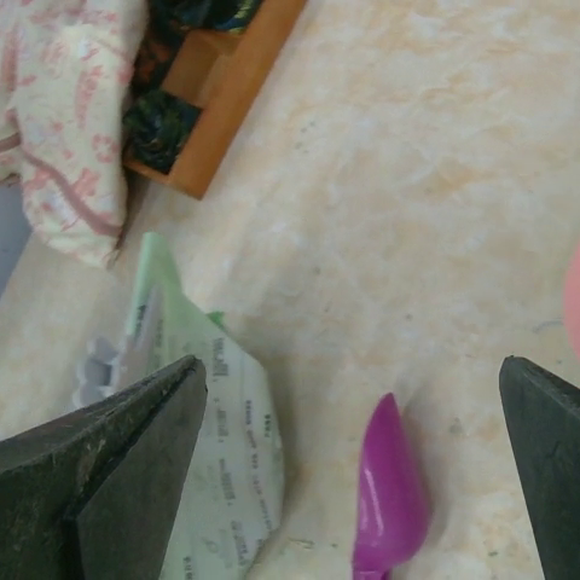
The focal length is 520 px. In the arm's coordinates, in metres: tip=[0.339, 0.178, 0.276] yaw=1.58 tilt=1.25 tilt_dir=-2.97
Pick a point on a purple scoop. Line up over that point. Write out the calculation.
Purple scoop: at (393, 496)
Where the gripper would land: (519, 435)
Gap right in the picture ≈ -0.077 m
Gap up in the picture ≈ -0.039 m
Picture right, in the arm's axes = (cos(yaw), sin(yaw)) = (cos(1.58), sin(1.58)) = (-0.009, 1.000)
Picture up, in the arm's axes = (-sin(yaw), cos(yaw)) = (-1.000, -0.009)
Move = gap right × picture right + gap up × picture up = -0.077 × (-0.009, 1.000) + (-0.039) × (-1.000, -0.009) = (0.040, -0.077) m
Goal = tip + move = (0.339, 0.178) + (0.040, -0.077) = (0.379, 0.101) m
Distance to move = √(0.040² + (-0.077)²) = 0.087 m
Lined up to begin with (within 0.02 m)? 0.087 ≥ 0.02, so no
